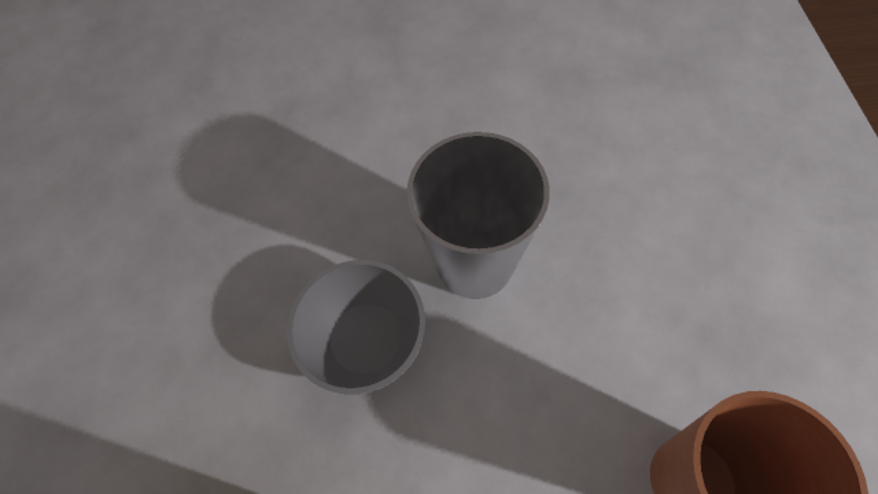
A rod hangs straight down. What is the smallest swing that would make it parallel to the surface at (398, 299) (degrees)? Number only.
30

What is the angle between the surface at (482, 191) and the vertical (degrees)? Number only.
7

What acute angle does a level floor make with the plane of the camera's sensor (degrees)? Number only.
26

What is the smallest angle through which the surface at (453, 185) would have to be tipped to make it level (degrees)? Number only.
83

